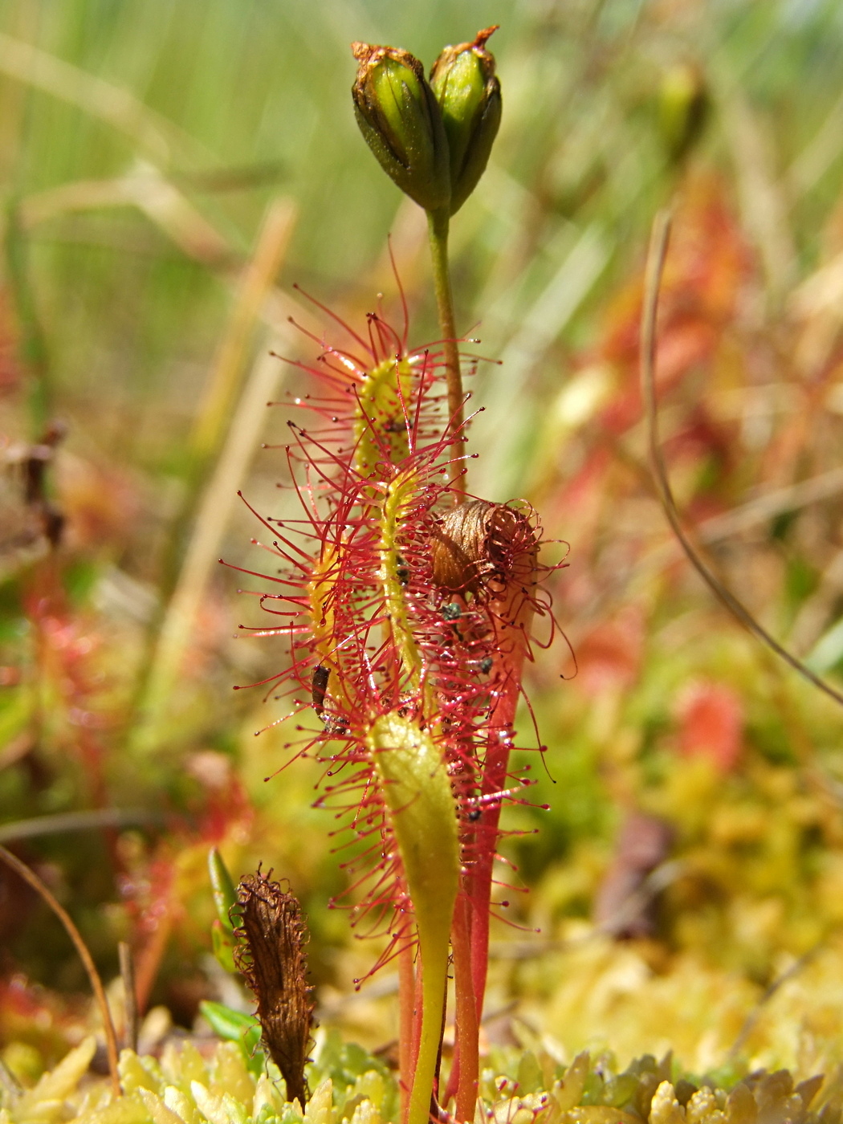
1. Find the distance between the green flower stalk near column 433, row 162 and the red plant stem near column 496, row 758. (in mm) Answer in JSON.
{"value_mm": 24}
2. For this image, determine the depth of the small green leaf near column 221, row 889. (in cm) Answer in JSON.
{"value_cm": 6.6}
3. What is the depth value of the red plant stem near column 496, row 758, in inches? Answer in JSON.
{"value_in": 2.4}
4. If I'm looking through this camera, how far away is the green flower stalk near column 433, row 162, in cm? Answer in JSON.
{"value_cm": 6.0}
